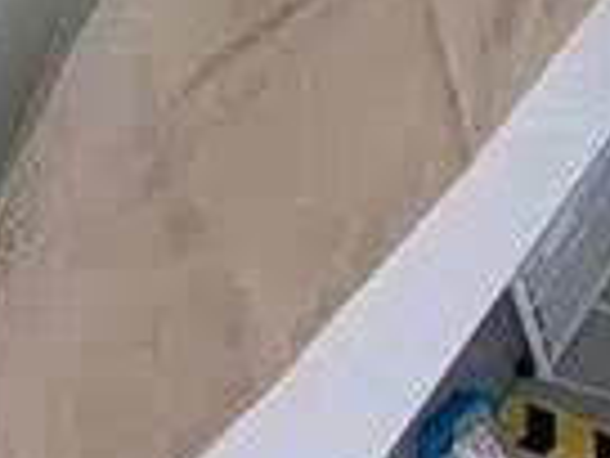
Operator: Point (379, 347) is how far from point (383, 213)?
[a] 25 cm
[b] 9 cm
[c] 15 cm
Robot: [b]
Operator: Point (437, 145) is how far from point (51, 47)?
[a] 54 cm
[b] 13 cm
[c] 27 cm
Robot: [c]
Operator: Point (509, 312) is how far from point (585, 244)?
[a] 6 cm
[b] 13 cm
[c] 27 cm
Robot: [c]
Operator: How far is point (437, 145) beyond point (96, 6) as seen from the camera?
[a] 19 cm
[b] 10 cm
[c] 5 cm
Robot: [a]
Operator: I'm checking: point (383, 213) further than 100 cm from the camera?
[a] No
[b] Yes
Robot: [a]
